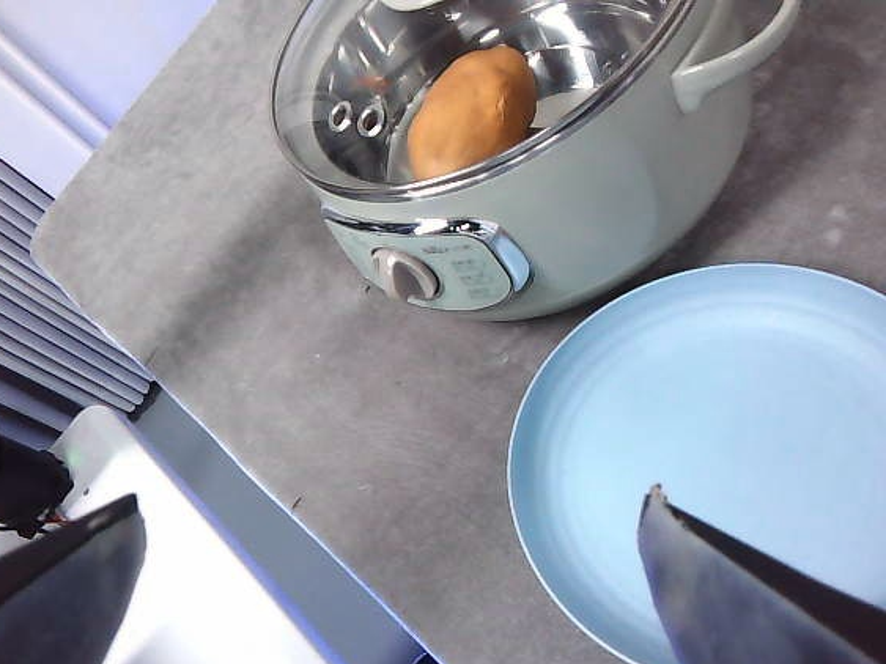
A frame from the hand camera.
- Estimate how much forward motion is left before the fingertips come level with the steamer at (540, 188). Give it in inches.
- Roughly 8.4 in.
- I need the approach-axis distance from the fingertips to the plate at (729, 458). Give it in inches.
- Roughly 7.2 in.
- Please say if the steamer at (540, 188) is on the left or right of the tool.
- Right.
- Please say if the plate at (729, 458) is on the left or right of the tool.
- Right.
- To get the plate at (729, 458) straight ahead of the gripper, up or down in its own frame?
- Down.
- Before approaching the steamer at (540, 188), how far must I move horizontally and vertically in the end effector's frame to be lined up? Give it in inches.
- 2.6 in right, then 1.4 in up.
